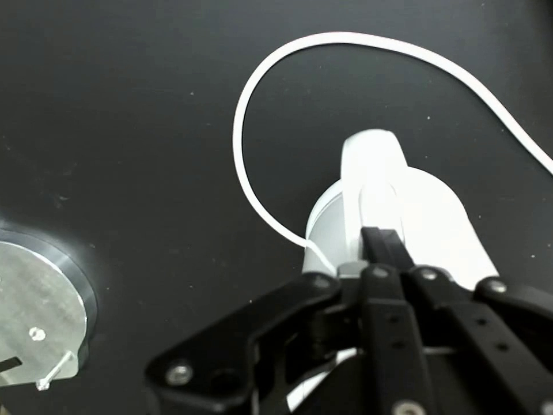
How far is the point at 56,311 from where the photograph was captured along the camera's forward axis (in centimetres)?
42.3

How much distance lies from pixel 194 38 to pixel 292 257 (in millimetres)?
196

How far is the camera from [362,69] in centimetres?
30.9

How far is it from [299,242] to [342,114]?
114 mm

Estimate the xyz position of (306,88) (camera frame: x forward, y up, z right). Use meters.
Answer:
(0.321, 0.090, 0.023)

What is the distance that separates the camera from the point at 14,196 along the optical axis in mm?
402

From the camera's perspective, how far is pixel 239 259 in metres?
0.39

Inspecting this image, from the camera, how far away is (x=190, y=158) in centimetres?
35.8

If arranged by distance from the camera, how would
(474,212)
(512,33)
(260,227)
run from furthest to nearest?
(260,227) → (474,212) → (512,33)

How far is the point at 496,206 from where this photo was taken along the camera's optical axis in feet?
1.09

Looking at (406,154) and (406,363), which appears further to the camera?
(406,154)

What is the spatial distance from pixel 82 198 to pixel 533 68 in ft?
1.25

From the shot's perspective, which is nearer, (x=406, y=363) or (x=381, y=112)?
(x=406, y=363)

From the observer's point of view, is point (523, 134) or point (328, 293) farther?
point (523, 134)

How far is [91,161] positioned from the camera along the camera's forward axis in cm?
37.5

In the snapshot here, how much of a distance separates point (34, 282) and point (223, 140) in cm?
23.2

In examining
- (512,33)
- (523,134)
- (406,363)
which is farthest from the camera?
(523,134)

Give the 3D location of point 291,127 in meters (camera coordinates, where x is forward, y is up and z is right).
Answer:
(0.334, 0.064, 0.012)

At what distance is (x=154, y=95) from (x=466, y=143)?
24.7 cm

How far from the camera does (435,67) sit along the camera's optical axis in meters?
0.30

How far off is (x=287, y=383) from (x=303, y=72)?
253 mm

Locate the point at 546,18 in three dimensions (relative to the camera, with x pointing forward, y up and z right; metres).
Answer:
(0.276, 0.129, 0.184)

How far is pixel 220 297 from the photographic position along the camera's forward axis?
409mm
